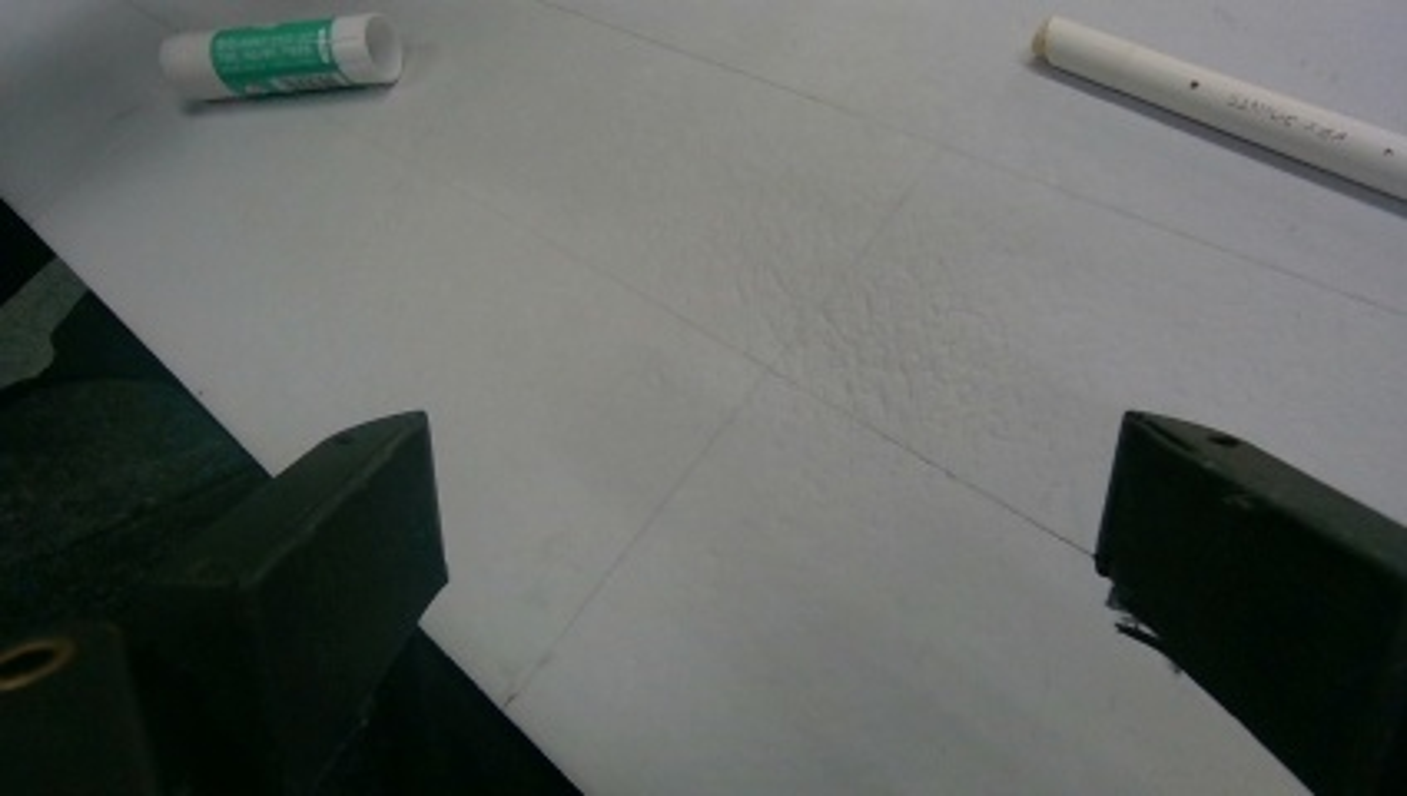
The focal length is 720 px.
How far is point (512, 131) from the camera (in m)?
0.27
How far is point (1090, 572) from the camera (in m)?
0.16
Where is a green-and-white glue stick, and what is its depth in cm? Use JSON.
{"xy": [280, 54], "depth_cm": 28.1}
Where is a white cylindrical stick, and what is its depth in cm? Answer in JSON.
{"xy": [1222, 107], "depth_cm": 19.8}
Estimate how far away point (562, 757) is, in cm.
16.6
